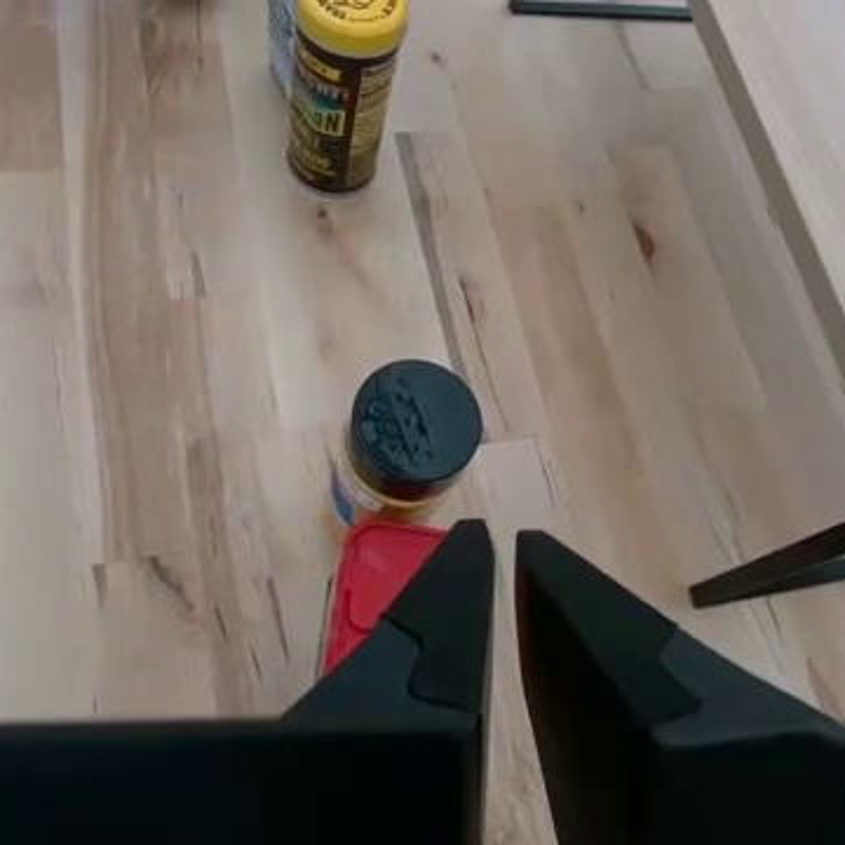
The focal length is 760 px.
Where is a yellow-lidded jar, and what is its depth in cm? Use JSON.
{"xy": [348, 36], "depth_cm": 32.4}
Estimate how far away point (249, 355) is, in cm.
37.4
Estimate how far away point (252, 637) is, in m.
0.326
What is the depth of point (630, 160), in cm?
47.4
